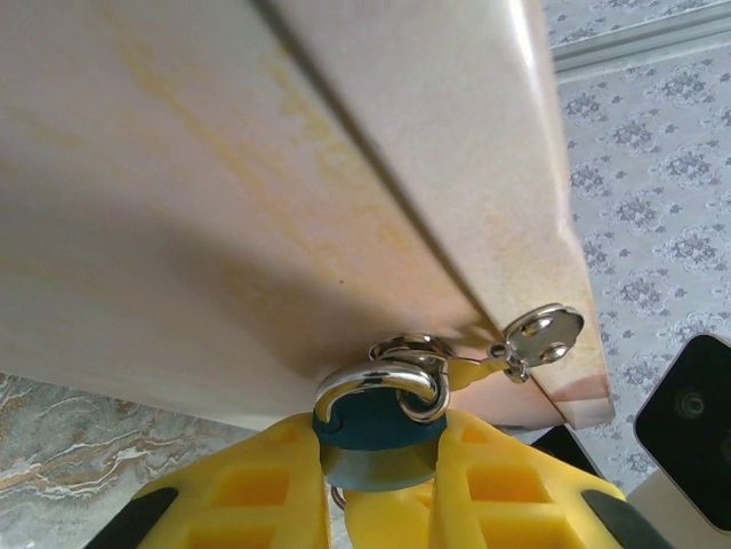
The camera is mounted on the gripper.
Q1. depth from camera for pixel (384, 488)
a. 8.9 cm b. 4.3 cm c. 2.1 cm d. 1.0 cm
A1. a

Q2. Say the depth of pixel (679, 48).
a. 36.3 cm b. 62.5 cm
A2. b

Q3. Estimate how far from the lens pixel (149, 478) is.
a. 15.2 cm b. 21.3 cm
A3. a

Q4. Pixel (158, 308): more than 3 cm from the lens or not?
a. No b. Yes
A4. b

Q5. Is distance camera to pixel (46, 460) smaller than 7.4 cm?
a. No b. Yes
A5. a

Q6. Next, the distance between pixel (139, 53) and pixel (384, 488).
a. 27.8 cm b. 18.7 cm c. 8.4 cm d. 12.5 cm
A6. c

